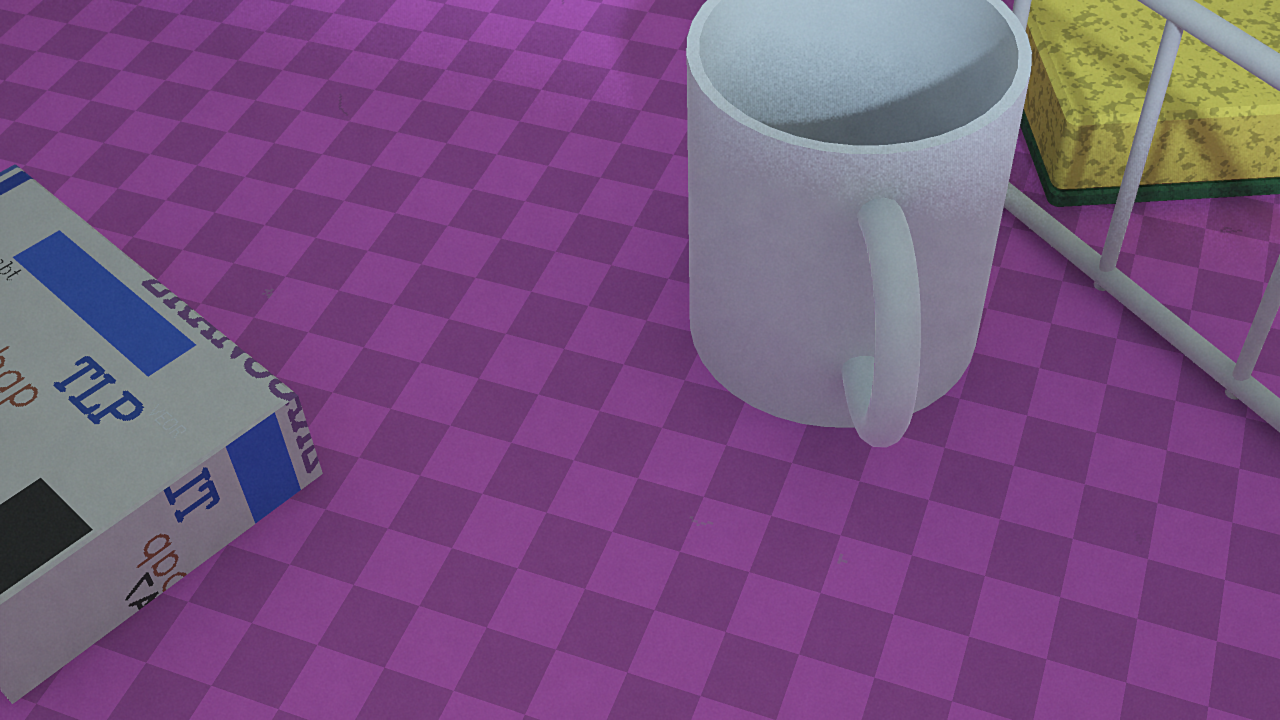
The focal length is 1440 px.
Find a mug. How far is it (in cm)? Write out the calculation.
Pixel: (835, 200)
Edges: (689, 224), (999, 224)
Size in pixels = 999 − 689 = 310 px
Real size ≈ 7.6 cm
Distance = focal length × real size ÷ size in pixels = 1440 × 7.6 ÷ 310 = 35.3 cm
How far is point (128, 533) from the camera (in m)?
0.331
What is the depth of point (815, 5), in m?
0.374
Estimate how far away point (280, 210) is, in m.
0.446
